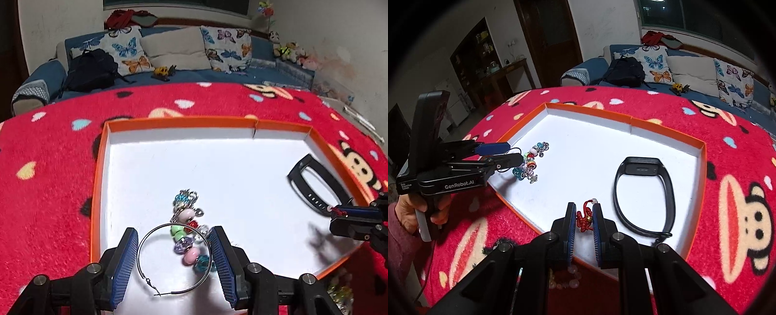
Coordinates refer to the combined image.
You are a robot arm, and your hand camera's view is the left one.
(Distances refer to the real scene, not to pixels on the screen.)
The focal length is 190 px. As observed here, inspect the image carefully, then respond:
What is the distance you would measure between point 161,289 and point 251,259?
0.246 feet

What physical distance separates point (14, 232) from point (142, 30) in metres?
1.731

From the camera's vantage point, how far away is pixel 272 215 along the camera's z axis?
0.552 ft

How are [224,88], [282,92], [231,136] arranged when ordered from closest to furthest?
[231,136]
[224,88]
[282,92]

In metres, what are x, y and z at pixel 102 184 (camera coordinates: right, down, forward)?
(-0.077, 0.022, 0.149)

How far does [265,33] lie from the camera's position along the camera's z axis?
210.4cm

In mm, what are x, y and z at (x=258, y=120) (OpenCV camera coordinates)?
(85, -50, 240)

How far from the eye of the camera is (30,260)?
0.099m

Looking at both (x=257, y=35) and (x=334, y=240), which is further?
(x=257, y=35)

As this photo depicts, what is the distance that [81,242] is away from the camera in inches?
4.88

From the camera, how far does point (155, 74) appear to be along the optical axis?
132.2 centimetres

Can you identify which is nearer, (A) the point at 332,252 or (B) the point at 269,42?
(A) the point at 332,252

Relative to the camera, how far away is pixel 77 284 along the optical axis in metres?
0.054

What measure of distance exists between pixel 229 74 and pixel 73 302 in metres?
1.757

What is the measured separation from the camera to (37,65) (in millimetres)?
1174

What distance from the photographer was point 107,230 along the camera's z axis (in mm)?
131

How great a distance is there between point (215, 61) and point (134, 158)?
1.720 meters
